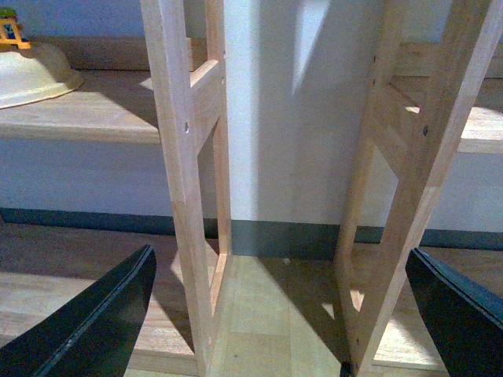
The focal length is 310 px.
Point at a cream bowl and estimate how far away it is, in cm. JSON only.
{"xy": [32, 75], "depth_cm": 38.4}
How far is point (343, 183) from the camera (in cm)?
65.7
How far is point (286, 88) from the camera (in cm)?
56.1
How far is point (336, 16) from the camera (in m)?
0.494
